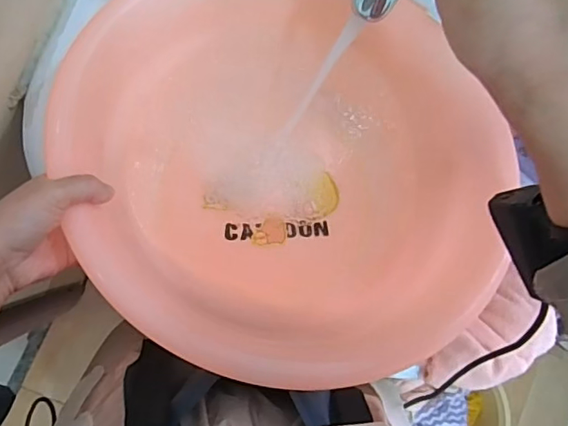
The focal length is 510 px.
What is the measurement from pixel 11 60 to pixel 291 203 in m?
0.30

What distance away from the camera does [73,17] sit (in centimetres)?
48.5

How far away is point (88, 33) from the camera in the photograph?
41.2 centimetres

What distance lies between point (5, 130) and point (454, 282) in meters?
0.45

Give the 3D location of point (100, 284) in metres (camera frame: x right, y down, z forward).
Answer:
(-0.128, 0.050, 0.352)

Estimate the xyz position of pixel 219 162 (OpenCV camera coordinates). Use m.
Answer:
(-0.070, -0.055, 0.539)

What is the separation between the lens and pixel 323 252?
0.53m

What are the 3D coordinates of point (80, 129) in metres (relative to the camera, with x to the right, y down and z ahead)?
(-0.167, -0.069, 0.407)

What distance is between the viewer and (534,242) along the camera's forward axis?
1.033 feet

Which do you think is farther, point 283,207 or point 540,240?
point 283,207

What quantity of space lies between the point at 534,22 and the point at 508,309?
1.051 ft

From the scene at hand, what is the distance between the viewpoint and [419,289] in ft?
1.50

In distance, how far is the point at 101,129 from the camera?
1.438ft

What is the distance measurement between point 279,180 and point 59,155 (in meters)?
0.22

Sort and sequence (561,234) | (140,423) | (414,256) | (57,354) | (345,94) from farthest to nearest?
(57,354)
(345,94)
(414,256)
(140,423)
(561,234)

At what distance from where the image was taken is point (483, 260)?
437 millimetres

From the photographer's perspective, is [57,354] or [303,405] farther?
[57,354]

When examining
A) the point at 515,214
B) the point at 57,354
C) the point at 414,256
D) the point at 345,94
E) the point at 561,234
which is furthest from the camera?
the point at 57,354

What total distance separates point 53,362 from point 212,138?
907mm

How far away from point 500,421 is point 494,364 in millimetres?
895

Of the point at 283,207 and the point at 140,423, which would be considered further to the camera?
the point at 283,207

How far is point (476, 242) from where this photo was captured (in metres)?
0.46

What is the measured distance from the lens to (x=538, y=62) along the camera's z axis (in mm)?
274
